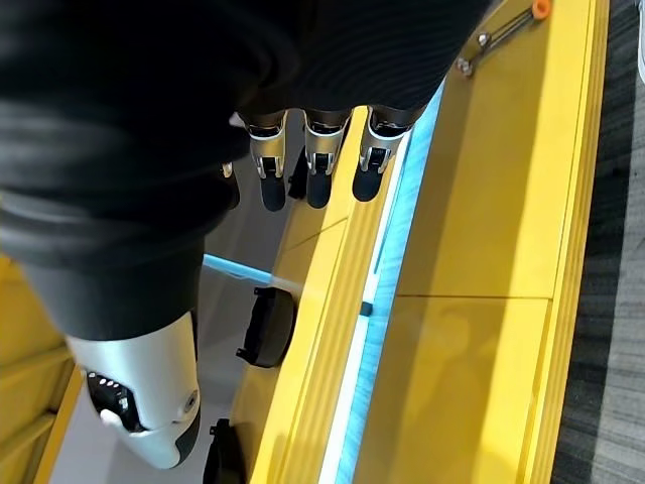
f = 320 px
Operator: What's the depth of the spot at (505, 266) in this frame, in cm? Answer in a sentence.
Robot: The estimated depth of the spot at (505, 266) from the camera is 45.9 centimetres.
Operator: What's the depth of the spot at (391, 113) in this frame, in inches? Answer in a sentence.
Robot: Seen from the camera, the spot at (391, 113) lies at a depth of 4.3 inches.
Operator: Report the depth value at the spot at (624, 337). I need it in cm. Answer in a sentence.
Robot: The range from the camera to the spot at (624, 337) is 44.8 centimetres.
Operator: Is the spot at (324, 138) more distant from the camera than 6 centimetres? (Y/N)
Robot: Y.
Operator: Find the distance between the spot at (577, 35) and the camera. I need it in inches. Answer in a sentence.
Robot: The depth of the spot at (577, 35) is 17.9 inches.
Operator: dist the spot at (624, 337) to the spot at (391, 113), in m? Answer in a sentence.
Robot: Measured in 3D, the distance from the spot at (624, 337) to the spot at (391, 113) is 0.566 metres.
